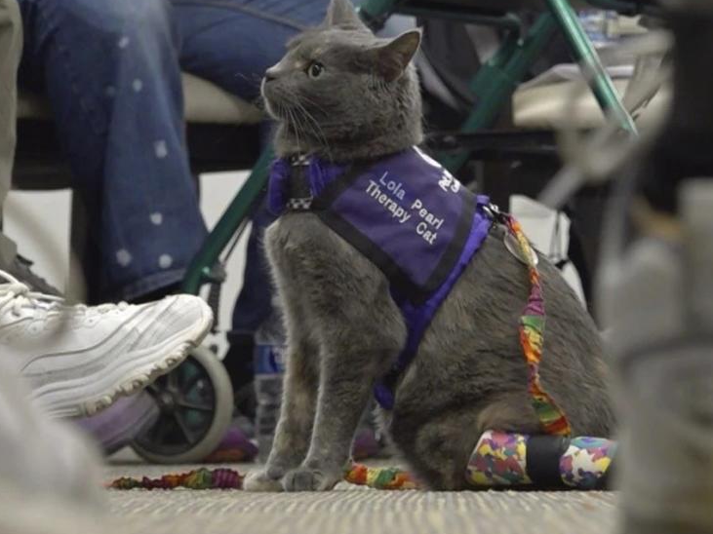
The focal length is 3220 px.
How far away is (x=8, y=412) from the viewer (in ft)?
3.89

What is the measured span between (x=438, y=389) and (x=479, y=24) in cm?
157

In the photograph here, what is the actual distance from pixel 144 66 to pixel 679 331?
137 inches

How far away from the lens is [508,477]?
3.36 meters

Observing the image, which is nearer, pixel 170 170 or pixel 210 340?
pixel 170 170

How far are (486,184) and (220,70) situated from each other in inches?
42.2

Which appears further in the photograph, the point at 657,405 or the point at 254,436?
the point at 254,436

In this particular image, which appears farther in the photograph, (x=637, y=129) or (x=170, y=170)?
(x=170, y=170)

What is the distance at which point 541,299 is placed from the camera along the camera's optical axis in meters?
3.58

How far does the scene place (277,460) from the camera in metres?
3.67

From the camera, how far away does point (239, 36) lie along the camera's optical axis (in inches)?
194

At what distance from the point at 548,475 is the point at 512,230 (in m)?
0.46

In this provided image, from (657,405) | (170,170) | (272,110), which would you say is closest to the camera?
(657,405)

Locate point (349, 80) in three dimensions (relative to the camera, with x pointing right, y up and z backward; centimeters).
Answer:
(-1, 22, -383)

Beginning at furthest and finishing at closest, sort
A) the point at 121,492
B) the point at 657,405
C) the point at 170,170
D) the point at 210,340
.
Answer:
1. the point at 210,340
2. the point at 170,170
3. the point at 121,492
4. the point at 657,405

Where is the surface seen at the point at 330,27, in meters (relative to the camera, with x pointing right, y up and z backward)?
(-0.03, 0.30, -4.06)

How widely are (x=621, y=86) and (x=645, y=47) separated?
145 inches

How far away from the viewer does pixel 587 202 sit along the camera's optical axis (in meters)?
5.87

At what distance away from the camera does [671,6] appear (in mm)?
1154

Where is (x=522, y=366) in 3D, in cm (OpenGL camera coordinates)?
(18, -11, -357)

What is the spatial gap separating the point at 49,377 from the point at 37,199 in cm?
417

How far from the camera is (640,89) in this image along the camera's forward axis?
5.47ft

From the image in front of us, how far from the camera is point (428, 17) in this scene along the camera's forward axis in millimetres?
4791
